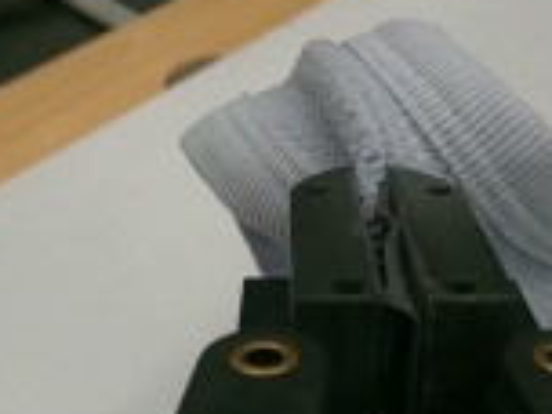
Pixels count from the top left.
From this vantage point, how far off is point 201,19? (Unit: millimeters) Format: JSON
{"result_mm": 491}
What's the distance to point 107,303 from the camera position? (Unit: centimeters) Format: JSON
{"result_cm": 29.7}
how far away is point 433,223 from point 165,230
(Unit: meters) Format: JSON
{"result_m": 0.238}
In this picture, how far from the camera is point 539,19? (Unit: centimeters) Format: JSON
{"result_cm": 43.5}
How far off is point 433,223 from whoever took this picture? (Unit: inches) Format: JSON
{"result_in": 3.8}
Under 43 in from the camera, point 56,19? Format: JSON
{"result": false}
